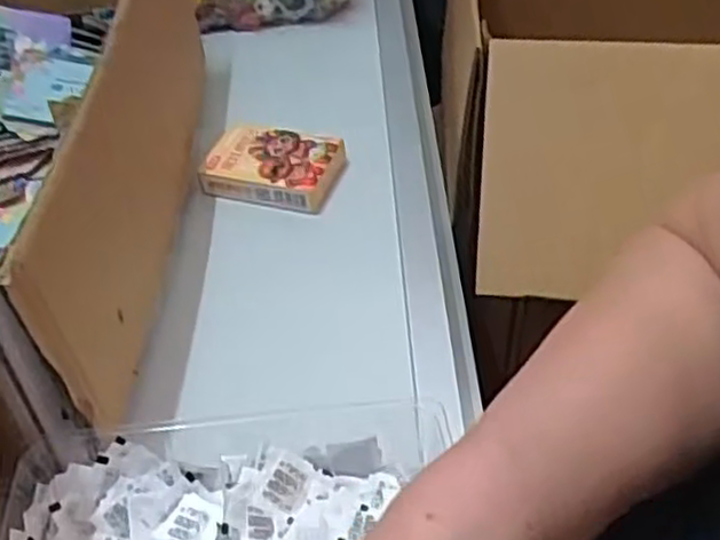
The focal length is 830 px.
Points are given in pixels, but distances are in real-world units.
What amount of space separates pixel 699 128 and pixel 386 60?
451 millimetres

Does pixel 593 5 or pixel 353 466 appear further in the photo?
pixel 593 5

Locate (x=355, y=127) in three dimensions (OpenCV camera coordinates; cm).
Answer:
(-0.4, -12.2, 70.7)

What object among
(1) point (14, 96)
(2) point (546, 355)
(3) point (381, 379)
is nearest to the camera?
(2) point (546, 355)

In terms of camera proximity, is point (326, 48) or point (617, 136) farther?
point (326, 48)

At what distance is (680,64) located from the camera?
0.509m

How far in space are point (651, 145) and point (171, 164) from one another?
11.97 inches

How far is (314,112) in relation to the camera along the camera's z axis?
0.751 m

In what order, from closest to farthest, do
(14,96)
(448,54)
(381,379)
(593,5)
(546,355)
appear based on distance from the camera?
(546,355) < (14,96) < (381,379) < (448,54) < (593,5)

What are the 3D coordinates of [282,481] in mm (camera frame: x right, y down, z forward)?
(-37, 100, 389)

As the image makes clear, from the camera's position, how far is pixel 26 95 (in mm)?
566

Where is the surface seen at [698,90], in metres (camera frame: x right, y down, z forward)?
(0.202, -0.107, 0.501)

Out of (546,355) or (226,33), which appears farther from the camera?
(226,33)

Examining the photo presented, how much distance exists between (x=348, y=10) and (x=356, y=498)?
1.757ft

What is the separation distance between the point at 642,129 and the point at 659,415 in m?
0.257

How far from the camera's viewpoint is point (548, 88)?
0.499m

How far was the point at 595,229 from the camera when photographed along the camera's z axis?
52.7 centimetres

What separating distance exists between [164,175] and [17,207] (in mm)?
101

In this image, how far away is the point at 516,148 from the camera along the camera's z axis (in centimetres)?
51.2

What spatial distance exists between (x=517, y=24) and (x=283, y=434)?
0.656 meters

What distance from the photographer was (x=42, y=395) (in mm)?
385

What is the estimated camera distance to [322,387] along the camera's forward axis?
2.274 feet

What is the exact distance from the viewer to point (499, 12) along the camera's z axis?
104.2cm
